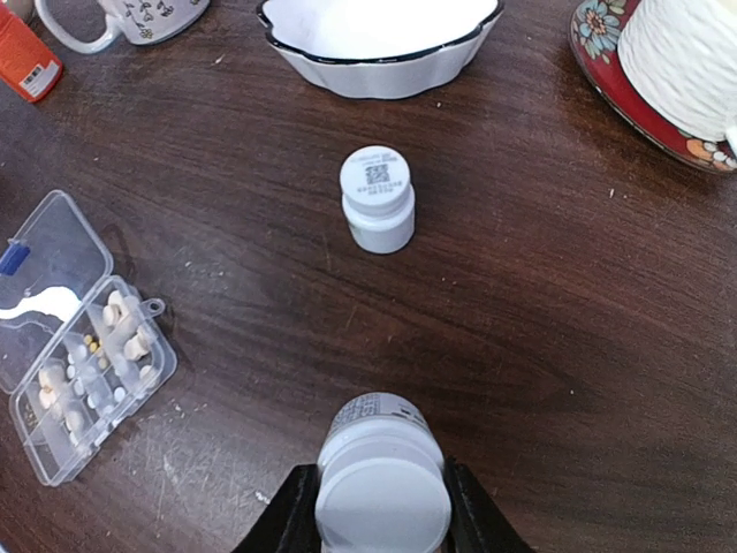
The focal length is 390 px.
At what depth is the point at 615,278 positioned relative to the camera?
0.168 meters

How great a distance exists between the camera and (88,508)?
0.159 m

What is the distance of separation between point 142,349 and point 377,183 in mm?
145

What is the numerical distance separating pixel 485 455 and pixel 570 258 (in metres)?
0.100

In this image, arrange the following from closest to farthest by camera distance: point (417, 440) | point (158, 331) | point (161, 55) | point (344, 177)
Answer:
1. point (417, 440)
2. point (344, 177)
3. point (158, 331)
4. point (161, 55)

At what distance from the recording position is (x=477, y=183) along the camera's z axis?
0.188 metres

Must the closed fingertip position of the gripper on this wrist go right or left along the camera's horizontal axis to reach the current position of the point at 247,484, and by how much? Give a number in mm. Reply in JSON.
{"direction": "left", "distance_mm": 62}

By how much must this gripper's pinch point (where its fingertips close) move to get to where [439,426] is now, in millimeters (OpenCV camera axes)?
(27, 12, 67)

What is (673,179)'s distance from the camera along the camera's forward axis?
7.05 inches

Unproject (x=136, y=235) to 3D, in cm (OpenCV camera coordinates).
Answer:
(-14.1, -2.2, 20.1)

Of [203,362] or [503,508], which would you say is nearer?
[503,508]

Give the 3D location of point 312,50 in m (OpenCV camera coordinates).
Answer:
(-0.038, -0.138, 0.212)

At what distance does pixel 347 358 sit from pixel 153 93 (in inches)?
9.20

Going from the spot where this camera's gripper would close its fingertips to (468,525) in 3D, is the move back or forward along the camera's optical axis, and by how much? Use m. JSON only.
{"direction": "back", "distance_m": 0.030}

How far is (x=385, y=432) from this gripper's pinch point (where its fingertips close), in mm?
19

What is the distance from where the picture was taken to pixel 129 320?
17.9cm

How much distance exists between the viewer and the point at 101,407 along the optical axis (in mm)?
171

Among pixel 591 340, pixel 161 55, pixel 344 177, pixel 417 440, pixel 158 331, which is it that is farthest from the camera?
pixel 161 55

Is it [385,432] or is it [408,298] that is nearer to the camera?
[385,432]

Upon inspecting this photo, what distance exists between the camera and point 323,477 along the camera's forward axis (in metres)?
0.080

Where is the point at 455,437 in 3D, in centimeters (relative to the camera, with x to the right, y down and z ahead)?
(3.5, 7.1, 15.7)

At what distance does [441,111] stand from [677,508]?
0.251 meters

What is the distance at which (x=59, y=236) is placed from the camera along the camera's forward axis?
0.210 meters

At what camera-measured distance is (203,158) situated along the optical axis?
0.688 ft

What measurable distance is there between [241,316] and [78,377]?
11.3 cm

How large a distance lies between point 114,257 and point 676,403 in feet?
1.052

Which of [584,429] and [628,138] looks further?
[628,138]
